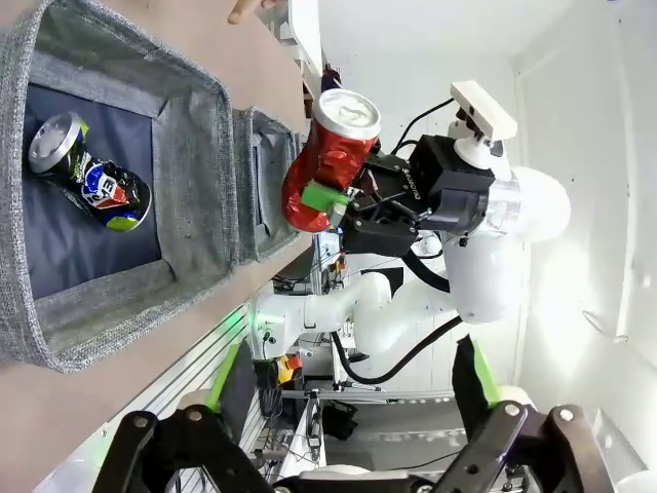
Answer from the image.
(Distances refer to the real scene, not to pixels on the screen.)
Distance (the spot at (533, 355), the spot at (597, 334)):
1.22 m
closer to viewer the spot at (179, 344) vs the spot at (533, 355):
the spot at (179, 344)
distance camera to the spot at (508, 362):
3.60 m
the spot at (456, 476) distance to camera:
0.07 m
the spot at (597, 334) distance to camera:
2.03 m
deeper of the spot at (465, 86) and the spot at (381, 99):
the spot at (381, 99)
